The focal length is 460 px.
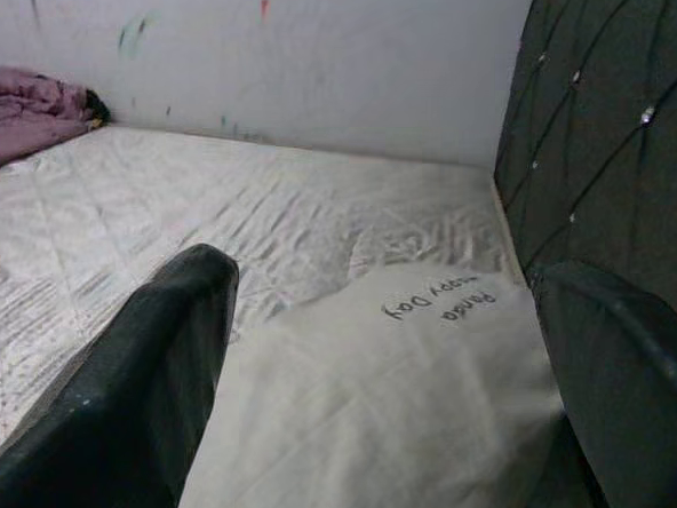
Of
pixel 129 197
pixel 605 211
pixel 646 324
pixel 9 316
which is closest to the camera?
pixel 646 324

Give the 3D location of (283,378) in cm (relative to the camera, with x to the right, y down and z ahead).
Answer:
(-4.9, 10.9, 41.4)

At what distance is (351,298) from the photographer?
553 mm

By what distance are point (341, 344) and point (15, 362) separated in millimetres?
480

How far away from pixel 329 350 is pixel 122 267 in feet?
1.834

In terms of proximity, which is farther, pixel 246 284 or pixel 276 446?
pixel 246 284

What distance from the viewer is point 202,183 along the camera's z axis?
1.192m

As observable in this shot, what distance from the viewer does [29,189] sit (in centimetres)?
112.4

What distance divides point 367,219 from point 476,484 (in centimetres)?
75.1

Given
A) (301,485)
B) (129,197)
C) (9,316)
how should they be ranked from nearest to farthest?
(301,485)
(9,316)
(129,197)

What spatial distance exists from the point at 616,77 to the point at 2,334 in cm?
90.6

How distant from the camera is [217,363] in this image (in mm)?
91

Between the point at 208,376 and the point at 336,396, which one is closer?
the point at 208,376

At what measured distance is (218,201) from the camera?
110.3 cm

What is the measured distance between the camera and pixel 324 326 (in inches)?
19.19

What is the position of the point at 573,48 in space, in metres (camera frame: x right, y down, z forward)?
(0.393, -0.343, 0.769)

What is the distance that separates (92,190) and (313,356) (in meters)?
0.926

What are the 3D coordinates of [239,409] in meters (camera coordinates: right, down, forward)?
(-0.082, 0.128, 0.389)

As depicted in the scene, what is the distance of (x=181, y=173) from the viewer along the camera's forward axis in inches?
49.06

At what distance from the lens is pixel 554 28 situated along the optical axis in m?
0.900

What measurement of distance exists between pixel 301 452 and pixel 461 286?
0.290 metres

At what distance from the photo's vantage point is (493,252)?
0.955 metres
